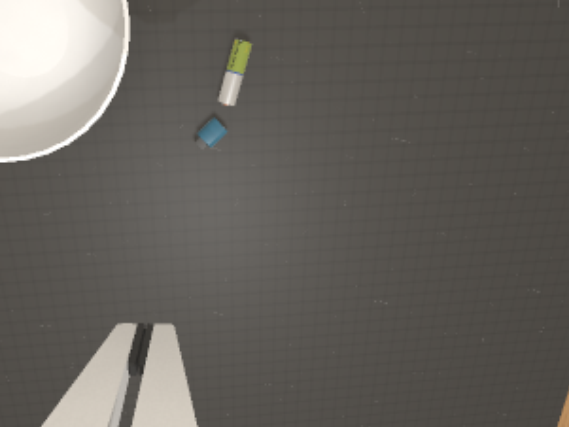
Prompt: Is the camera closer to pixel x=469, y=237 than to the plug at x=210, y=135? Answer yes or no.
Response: no

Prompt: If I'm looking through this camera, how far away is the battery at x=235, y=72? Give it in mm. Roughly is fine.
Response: The camera sees the battery at x=235, y=72 at a depth of 278 mm.

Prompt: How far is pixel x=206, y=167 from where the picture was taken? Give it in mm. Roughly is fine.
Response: Pixel x=206, y=167 lies at roughly 315 mm from the camera.

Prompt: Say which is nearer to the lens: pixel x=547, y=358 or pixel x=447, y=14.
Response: Of pixel x=447, y=14 and pixel x=547, y=358, the one nearer the lens is pixel x=447, y=14.

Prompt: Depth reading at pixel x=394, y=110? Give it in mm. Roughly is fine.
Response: Relative to the camera, pixel x=394, y=110 sits at a depth of 343 mm.

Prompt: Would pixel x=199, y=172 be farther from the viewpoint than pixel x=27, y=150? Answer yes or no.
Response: yes

